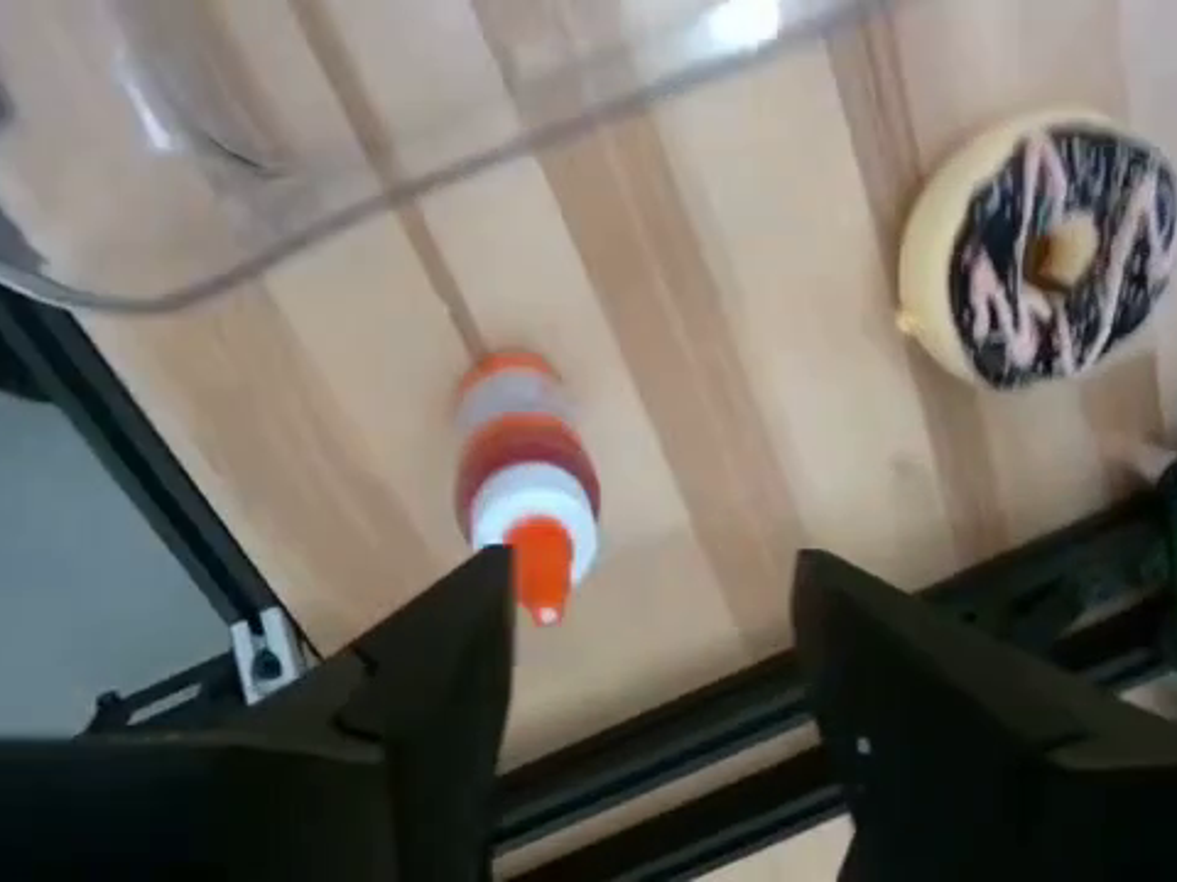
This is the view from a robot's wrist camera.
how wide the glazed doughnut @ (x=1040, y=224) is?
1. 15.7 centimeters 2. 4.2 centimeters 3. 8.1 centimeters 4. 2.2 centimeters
3
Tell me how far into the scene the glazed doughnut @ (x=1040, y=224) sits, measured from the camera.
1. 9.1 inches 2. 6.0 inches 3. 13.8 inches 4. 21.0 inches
1
